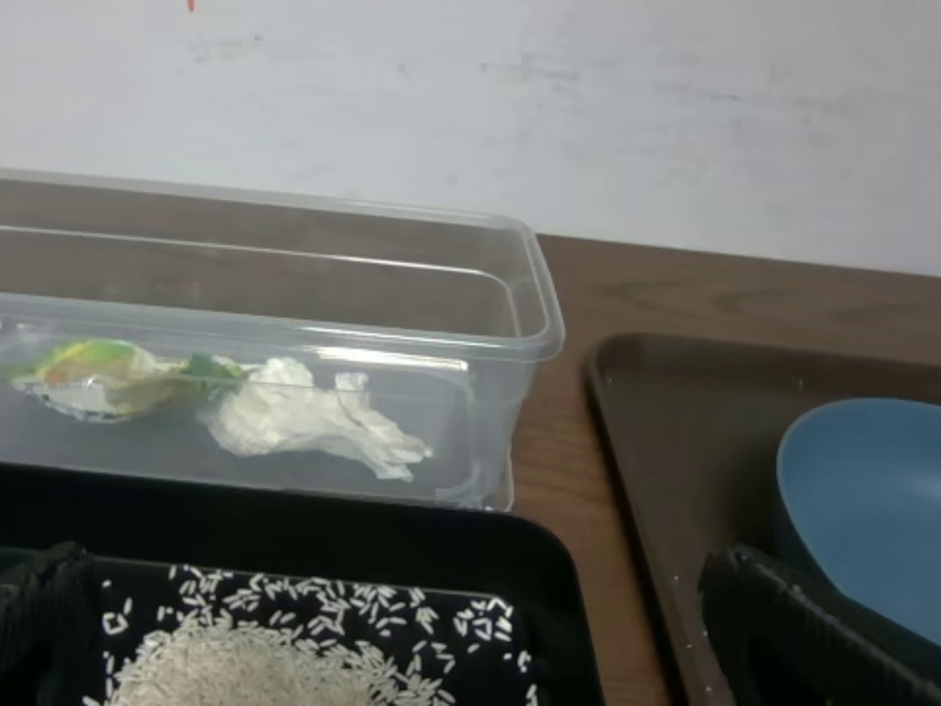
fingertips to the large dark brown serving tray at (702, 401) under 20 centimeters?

Nope.

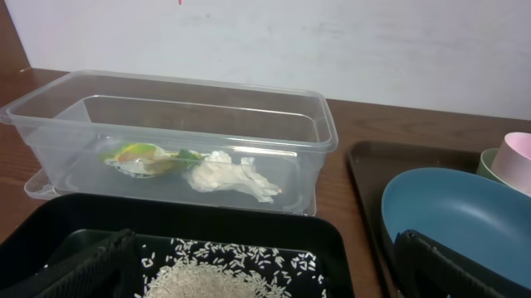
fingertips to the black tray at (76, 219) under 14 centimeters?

Nope.

